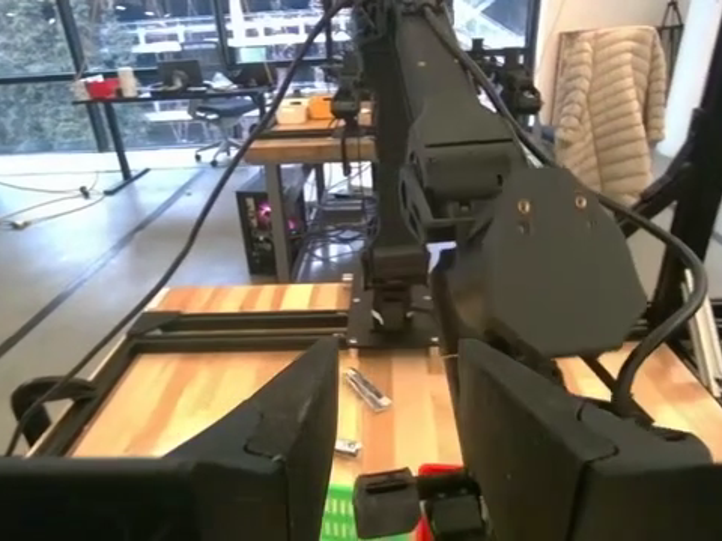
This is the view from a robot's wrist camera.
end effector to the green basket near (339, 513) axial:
0.223 metres
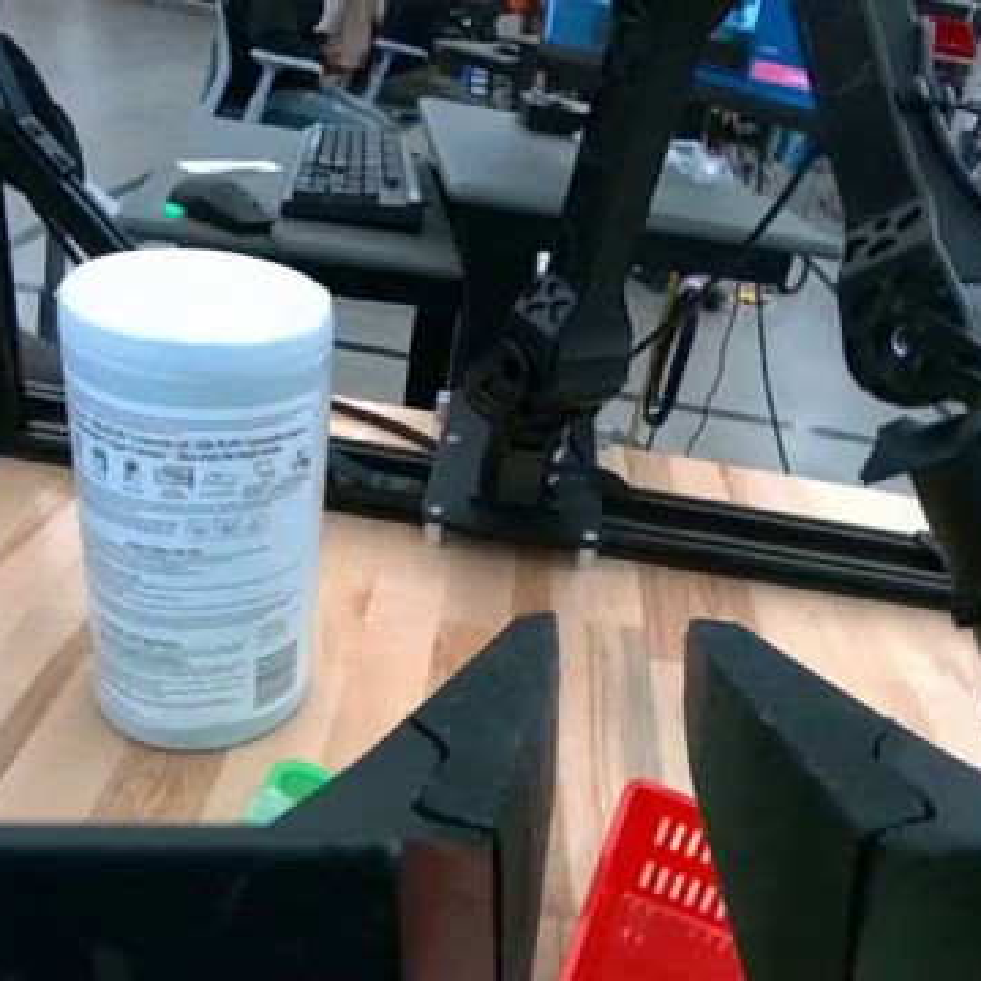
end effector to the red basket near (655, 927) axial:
0.199 metres
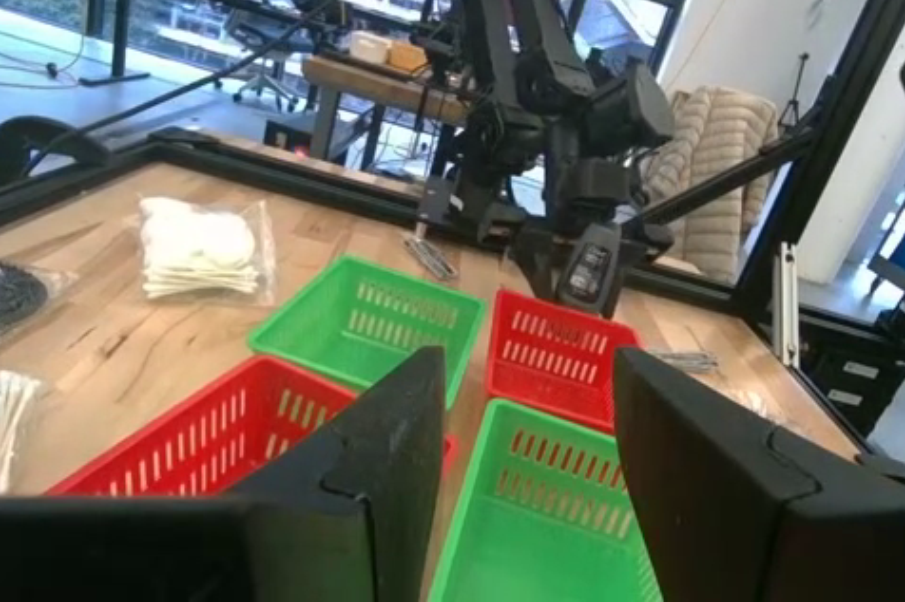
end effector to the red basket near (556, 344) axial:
0.356 metres
